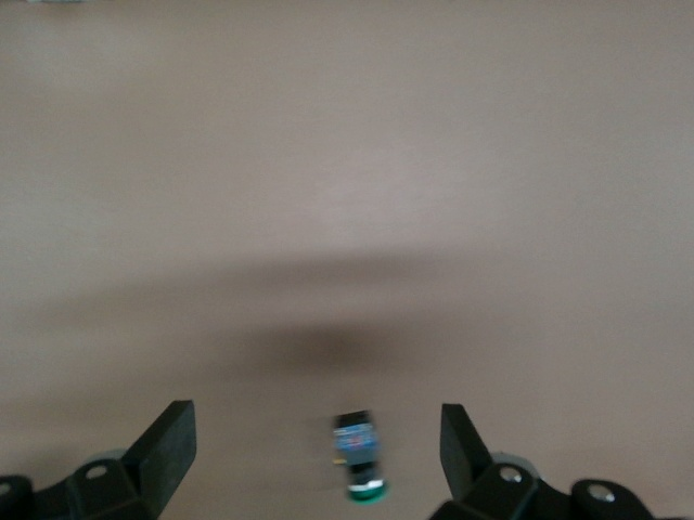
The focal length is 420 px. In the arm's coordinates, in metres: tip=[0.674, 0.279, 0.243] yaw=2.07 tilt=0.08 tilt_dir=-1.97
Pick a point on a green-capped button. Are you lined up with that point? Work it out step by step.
Green-capped button: at (359, 454)
Going straight down, the gripper lands at: (349, 309)
Error right in the picture ≈ 0.009 m
Error up in the picture ≈ -0.134 m
Picture right, in the arm's axes = (cos(yaw), sin(yaw)) = (cos(2.07), sin(2.07)) = (-0.479, 0.878)
Picture up, in the arm's axes = (-sin(yaw), cos(yaw)) = (-0.878, -0.479)
Move = error right × picture right + error up × picture up = 0.009 × (-0.479, 0.878) + (-0.134) × (-0.878, -0.479) = (0.113, 0.072) m
Goal = tip + move = (0.674, 0.279) + (0.113, 0.072) = (0.787, 0.351) m
Length of the move = √(0.113² + 0.072²) = 0.134 m
Lined up (within 0.02 m)? 0.134 ≥ 0.02, so no
